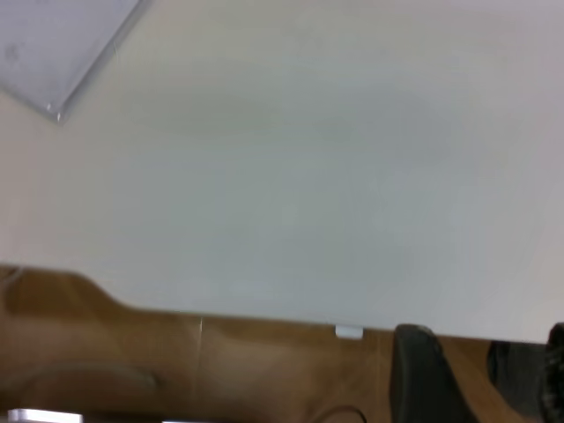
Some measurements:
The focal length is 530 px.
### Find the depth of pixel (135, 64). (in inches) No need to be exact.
18 inches

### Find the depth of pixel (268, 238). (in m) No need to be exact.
0.44 meters

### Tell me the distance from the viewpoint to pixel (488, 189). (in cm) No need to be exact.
45 centimeters

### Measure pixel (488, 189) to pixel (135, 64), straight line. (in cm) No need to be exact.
32 centimeters

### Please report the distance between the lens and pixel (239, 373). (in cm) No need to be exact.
117 centimeters

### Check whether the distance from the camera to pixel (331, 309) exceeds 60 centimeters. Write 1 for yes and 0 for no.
0

